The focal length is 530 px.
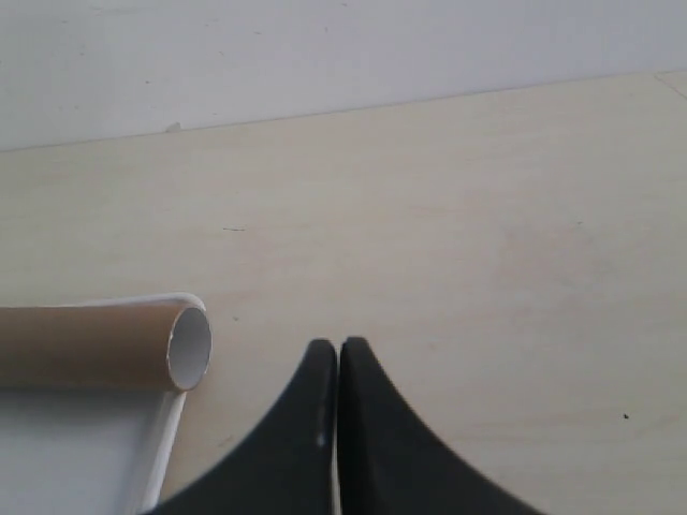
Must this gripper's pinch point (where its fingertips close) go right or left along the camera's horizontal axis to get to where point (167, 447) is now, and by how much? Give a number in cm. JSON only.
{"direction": "left", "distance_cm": 9.7}

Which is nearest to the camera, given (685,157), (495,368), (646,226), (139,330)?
(139,330)

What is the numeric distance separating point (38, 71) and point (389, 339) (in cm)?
53.8

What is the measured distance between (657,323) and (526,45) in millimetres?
387

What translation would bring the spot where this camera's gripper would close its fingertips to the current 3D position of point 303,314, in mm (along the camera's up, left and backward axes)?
(-25, 27, -258)

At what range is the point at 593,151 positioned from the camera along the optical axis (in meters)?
0.508

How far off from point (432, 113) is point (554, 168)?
0.180 metres

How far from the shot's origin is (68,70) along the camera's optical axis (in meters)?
0.621

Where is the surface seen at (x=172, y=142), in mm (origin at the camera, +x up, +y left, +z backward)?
(114, 207, -648)

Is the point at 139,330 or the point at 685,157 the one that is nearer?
the point at 139,330

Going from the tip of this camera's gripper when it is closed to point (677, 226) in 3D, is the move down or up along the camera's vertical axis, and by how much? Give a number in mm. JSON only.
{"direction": "up", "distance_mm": 39}

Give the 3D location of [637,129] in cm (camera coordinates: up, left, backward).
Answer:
(10.6, -29.3, -53.1)

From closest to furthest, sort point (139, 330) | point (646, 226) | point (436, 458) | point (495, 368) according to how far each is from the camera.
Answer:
point (436, 458) < point (139, 330) < point (495, 368) < point (646, 226)

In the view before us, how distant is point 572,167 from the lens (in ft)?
1.606

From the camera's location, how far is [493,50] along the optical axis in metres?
0.612

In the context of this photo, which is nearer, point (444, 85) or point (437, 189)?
point (437, 189)

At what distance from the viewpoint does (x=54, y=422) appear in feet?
1.076

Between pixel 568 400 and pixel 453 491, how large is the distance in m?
0.267

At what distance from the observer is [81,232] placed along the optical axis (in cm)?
50.5

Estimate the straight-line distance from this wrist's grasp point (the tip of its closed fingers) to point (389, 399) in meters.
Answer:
0.032

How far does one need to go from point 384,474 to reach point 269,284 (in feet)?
1.140

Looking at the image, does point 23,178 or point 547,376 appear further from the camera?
point 23,178

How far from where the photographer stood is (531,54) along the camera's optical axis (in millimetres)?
615

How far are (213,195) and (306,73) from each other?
0.652 ft

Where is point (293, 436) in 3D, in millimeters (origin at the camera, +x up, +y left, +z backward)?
(-29, 7, -78)

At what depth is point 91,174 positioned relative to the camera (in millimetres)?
605

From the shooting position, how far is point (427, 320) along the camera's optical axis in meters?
0.359
